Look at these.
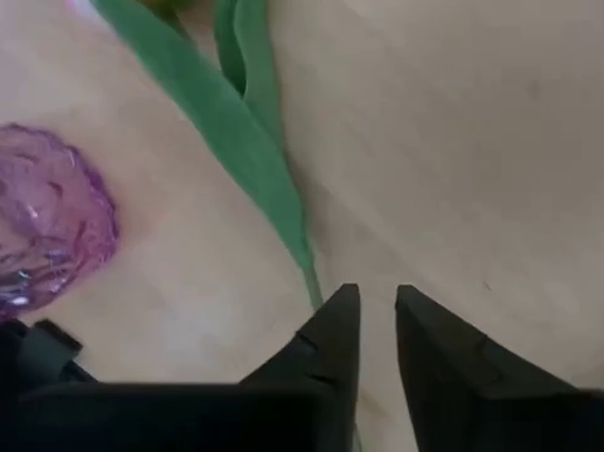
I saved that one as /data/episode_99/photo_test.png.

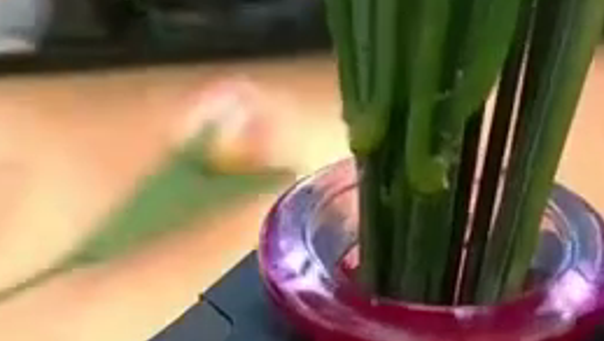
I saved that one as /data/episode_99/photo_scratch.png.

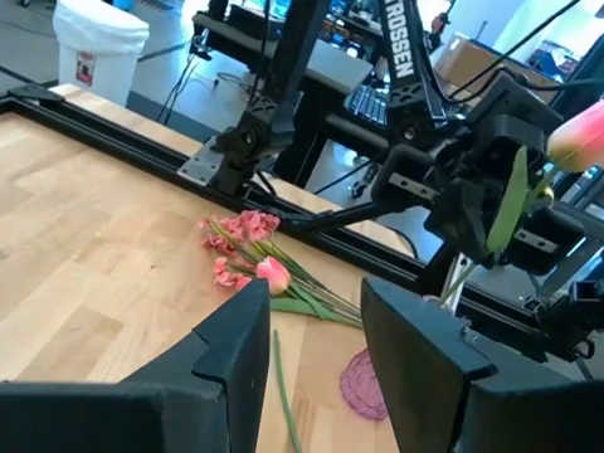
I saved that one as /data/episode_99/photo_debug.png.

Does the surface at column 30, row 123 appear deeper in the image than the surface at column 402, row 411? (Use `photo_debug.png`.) Yes
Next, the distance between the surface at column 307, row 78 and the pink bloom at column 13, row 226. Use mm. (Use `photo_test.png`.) 115 millimetres
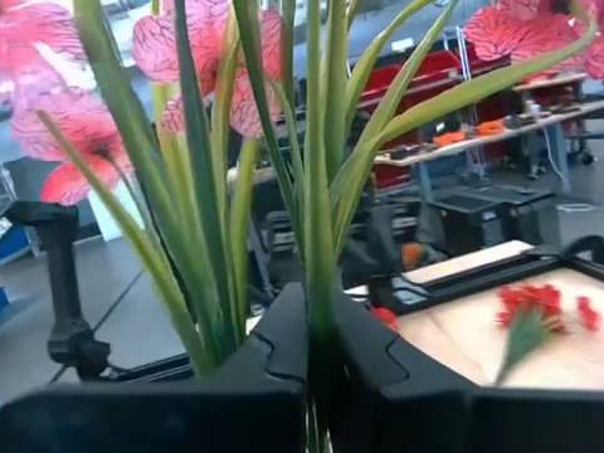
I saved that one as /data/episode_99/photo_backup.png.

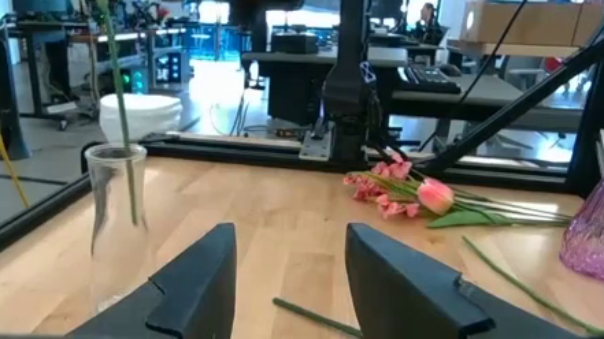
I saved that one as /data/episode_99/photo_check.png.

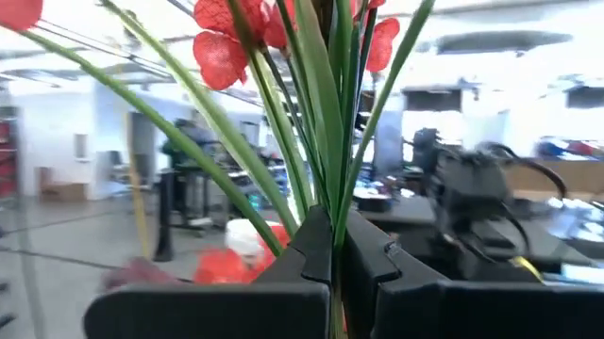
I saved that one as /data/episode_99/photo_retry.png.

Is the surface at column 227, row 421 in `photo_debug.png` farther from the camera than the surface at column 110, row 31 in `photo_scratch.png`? No
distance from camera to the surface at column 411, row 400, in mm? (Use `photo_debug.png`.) 78 millimetres
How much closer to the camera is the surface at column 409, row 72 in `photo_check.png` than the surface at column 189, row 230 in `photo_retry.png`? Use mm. 3128 millimetres
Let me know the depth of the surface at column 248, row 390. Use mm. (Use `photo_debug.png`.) 81 millimetres
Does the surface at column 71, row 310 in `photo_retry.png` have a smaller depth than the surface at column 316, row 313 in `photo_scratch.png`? No
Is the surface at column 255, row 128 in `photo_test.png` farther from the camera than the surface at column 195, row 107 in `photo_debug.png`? No
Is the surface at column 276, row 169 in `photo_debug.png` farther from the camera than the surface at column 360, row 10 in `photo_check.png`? Yes
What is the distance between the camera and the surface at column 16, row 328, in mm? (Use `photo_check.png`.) 343 millimetres
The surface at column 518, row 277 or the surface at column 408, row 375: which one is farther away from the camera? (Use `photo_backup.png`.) The surface at column 518, row 277
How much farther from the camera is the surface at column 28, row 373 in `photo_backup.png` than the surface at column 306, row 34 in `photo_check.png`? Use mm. 1506 millimetres
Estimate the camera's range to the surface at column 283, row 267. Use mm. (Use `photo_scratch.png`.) 78 millimetres
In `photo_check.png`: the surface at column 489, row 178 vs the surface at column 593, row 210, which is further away The surface at column 489, row 178
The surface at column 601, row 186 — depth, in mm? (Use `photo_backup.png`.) 3580 millimetres
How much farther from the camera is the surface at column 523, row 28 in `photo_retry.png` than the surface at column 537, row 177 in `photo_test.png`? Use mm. 3852 millimetres
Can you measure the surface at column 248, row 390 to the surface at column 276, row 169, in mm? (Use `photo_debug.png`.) 1163 millimetres
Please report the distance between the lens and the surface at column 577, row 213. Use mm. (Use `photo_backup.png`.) 3198 millimetres
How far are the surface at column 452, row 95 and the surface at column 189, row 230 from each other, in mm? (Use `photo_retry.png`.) 4393 millimetres
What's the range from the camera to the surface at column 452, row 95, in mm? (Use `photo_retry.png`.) 4475 millimetres
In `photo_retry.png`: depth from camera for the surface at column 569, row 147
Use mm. 3971 millimetres
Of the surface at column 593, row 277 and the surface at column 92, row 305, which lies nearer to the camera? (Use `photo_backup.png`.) The surface at column 593, row 277
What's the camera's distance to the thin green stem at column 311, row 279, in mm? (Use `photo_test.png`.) 156 millimetres
